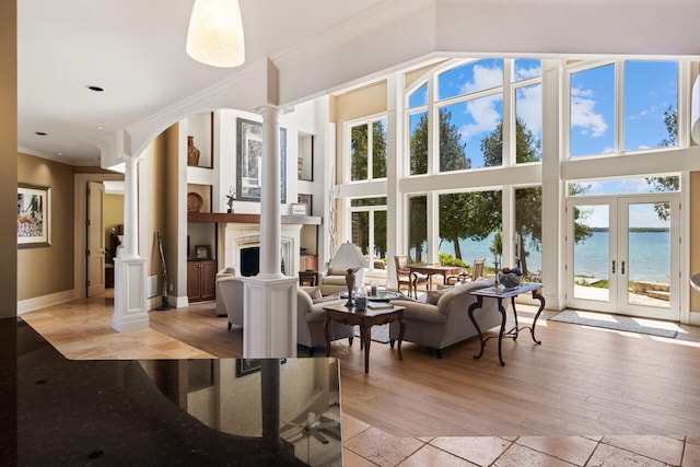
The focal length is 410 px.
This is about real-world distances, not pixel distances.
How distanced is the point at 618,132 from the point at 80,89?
7.50 m

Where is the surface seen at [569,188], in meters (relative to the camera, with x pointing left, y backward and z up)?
(-3.90, -7.21, 0.80)

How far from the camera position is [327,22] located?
2633 millimetres

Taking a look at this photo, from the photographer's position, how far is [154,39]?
9.25 feet

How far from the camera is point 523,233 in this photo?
305 inches

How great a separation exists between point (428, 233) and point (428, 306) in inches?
195

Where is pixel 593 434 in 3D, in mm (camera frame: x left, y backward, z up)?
(-1641, -2734, -1357)

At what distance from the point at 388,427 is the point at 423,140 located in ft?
25.0

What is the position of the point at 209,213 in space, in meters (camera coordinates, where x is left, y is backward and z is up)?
(2.64, -7.62, 0.37)

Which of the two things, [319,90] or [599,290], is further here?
[599,290]

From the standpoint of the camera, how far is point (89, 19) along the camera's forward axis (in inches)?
101

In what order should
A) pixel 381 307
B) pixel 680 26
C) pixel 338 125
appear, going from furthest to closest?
1. pixel 338 125
2. pixel 381 307
3. pixel 680 26

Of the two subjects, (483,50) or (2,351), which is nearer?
(2,351)

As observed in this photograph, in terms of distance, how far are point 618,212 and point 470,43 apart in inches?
228

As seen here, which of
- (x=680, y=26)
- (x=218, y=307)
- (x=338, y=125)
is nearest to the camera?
(x=680, y=26)

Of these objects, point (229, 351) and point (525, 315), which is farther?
point (525, 315)

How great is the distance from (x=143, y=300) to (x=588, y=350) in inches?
227

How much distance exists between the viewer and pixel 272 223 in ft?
11.4

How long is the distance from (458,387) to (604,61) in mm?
6266

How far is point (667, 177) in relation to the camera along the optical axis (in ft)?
20.6

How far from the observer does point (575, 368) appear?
4.11 meters

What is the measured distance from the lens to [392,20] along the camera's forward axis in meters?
2.50

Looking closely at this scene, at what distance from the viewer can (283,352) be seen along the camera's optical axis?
11.2 ft
